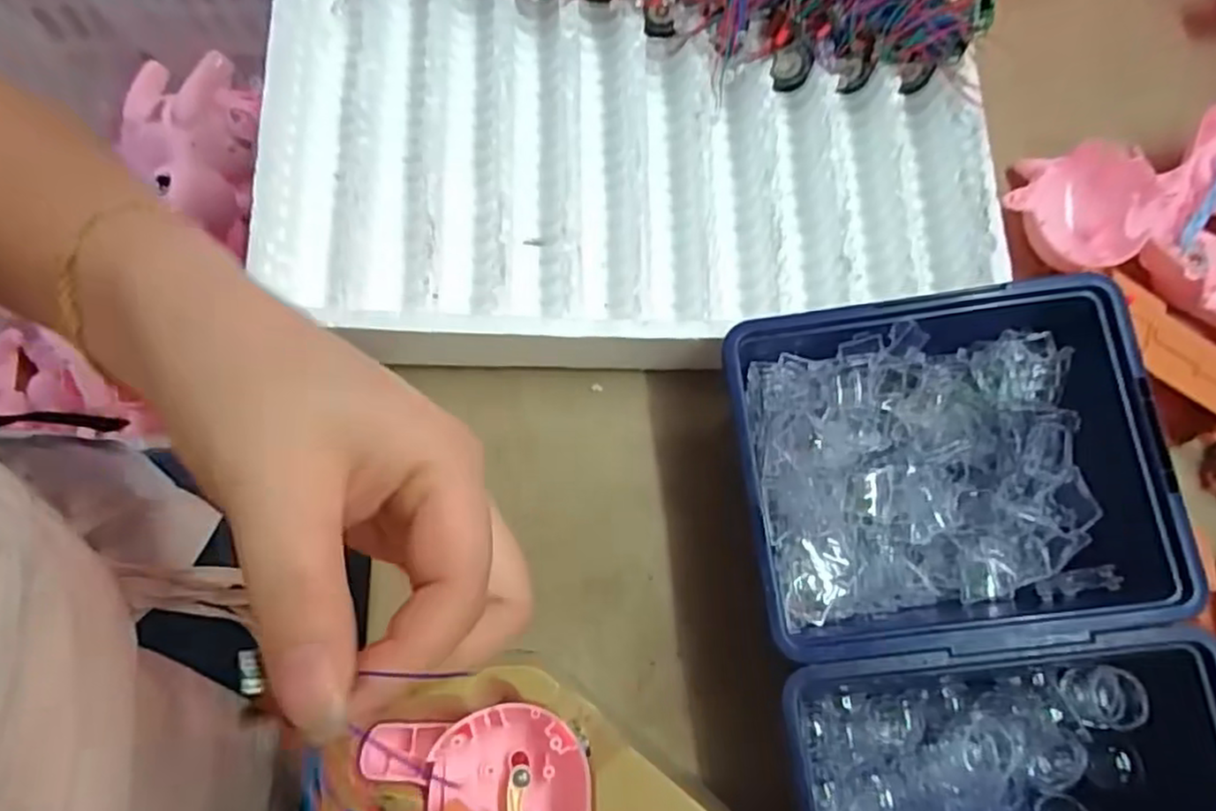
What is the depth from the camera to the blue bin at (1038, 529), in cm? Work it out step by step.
Edges: (754, 517), (1167, 447)
Real span across the line of sight ≈ 18.1 cm
Apparent span = √((1167 − 754)² + (517 − 447)²) = 419 px
Focal length ≈ 690 px
Distance = focal length × real span ÷ apparent span = 690 × 18.1 ÷ 419 = 29.8 cm
